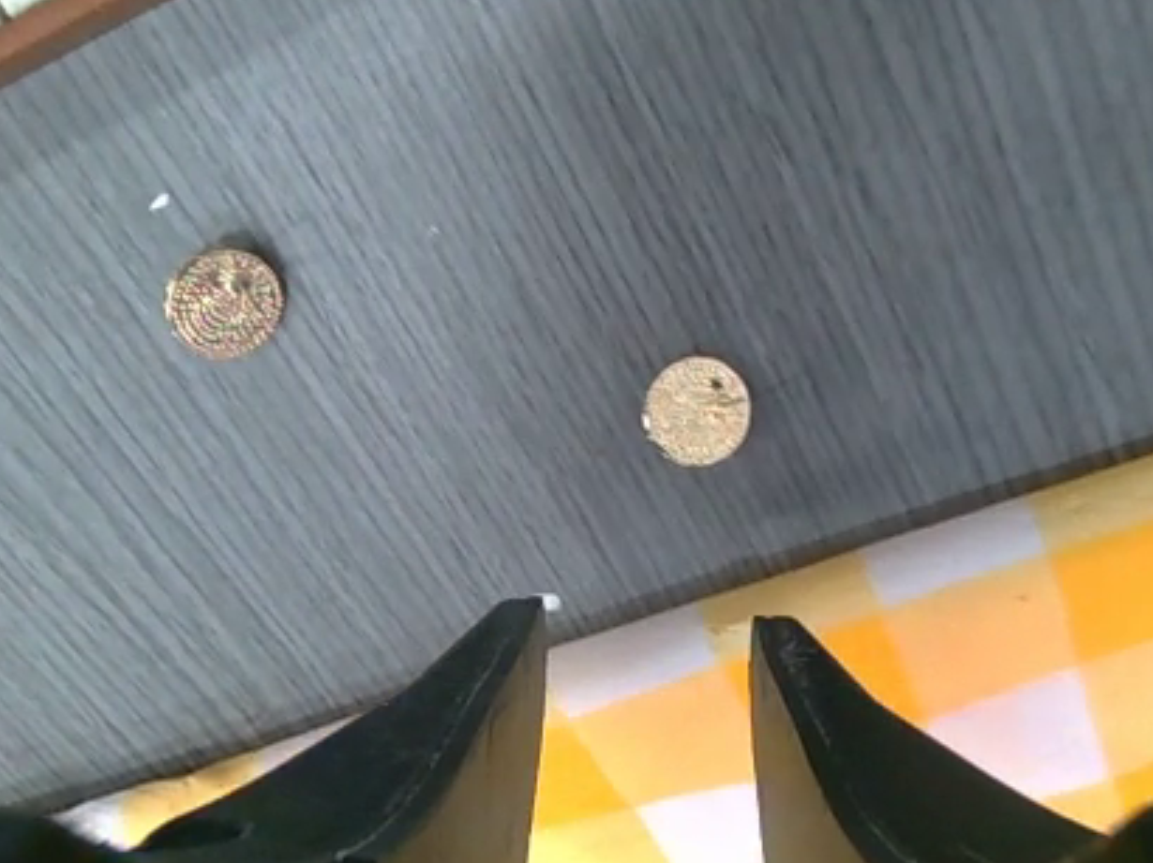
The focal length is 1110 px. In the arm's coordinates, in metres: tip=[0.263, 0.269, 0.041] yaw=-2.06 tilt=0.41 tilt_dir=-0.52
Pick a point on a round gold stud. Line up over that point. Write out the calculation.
Round gold stud: at (223, 299)
Going straight down, the gripper lands at: (642, 544)
Offset right in the picture ≈ -0.056 m
Offset up in the picture ≈ 0.042 m
Picture right, in the arm's axes = (cos(yaw), sin(yaw)) = (cos(-2.06), sin(-2.06)) = (-0.470, -0.883)
Picture up, in the arm's axes = (-sin(yaw), cos(yaw)) = (0.883, -0.470)
Move = offset right × picture right + offset up × picture up = -0.056 × (-0.470, -0.883) + 0.042 × (0.883, -0.470) = (0.063, 0.030) m
Target = tip + move = (0.263, 0.269) + (0.063, 0.030) = (0.326, 0.299) m
Length of the move = √(0.063² + 0.030²) = 0.070 m
Already lined up (within 0.02 m)? 0.070 ≥ 0.02, so no
